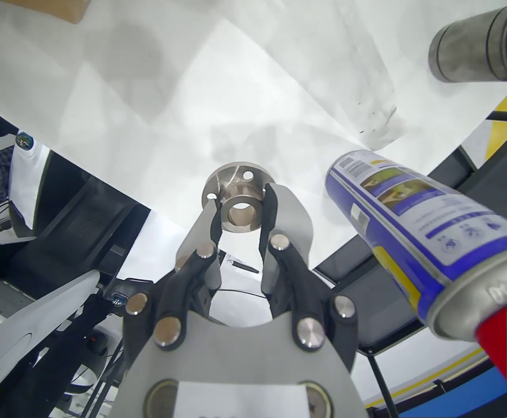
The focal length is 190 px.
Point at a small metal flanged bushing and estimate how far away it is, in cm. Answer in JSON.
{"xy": [233, 180], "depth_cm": 12.5}
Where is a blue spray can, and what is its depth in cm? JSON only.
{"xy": [403, 226], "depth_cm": 10.4}
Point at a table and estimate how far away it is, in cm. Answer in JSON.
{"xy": [277, 78], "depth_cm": 17.2}
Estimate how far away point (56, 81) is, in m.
0.182
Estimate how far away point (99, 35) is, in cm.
16.2
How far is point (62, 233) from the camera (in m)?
0.518
